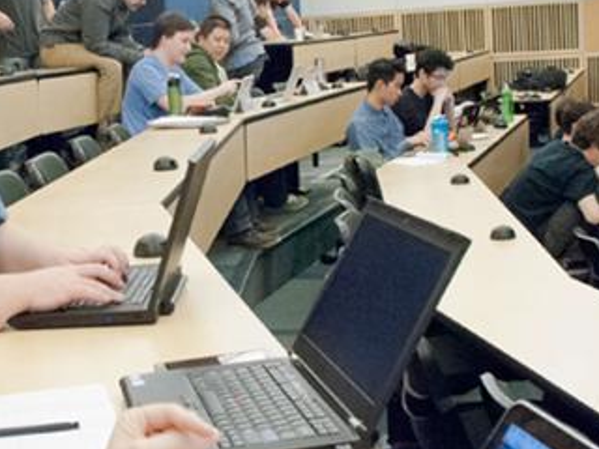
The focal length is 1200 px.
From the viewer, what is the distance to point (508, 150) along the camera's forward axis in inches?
307

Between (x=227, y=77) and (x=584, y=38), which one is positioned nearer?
(x=227, y=77)

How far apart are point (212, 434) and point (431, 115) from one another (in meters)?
6.49

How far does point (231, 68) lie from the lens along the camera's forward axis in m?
9.00

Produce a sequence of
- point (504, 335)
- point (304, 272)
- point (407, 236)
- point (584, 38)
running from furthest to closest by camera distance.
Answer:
point (584, 38), point (304, 272), point (504, 335), point (407, 236)

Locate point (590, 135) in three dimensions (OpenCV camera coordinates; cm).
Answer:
(135, -42, 582)

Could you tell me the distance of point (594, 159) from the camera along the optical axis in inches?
232

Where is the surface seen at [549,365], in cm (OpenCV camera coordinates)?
(52, 30, 259)

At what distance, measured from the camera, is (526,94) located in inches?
436

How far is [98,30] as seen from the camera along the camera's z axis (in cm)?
718

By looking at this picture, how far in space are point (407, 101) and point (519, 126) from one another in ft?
3.85

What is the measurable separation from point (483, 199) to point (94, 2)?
3.25 metres

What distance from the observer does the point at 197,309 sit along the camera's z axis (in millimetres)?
2092

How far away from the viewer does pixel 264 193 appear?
24.4ft

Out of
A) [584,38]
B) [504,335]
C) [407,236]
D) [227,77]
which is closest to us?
[407,236]

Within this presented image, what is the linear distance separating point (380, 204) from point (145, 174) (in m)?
2.40

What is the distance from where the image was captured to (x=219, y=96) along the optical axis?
21.9 feet

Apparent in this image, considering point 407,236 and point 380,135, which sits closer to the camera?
point 407,236

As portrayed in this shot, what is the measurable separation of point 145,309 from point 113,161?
2.29m

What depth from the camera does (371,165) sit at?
17.1 ft

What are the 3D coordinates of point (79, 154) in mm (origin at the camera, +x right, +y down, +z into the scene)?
(-947, -305, 5104)

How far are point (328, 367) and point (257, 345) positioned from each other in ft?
1.19

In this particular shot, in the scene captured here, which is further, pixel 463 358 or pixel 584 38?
pixel 584 38
